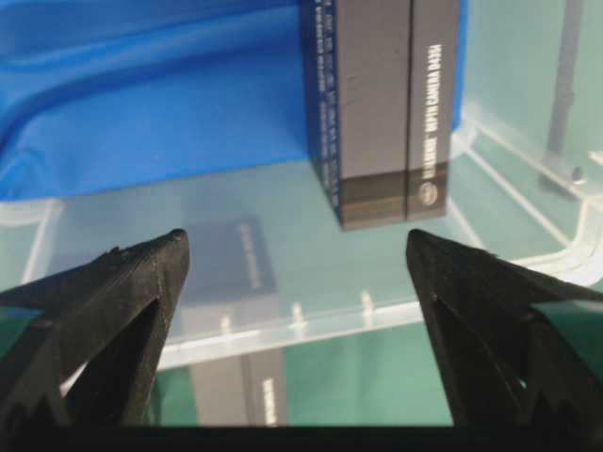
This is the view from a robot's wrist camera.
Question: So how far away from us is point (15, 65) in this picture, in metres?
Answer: Roughly 0.31m.

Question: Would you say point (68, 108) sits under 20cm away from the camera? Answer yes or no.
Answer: no

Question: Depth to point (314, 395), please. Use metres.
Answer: It's roughly 0.49m from the lens.

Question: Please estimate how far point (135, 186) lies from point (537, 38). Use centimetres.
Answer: roughly 24cm

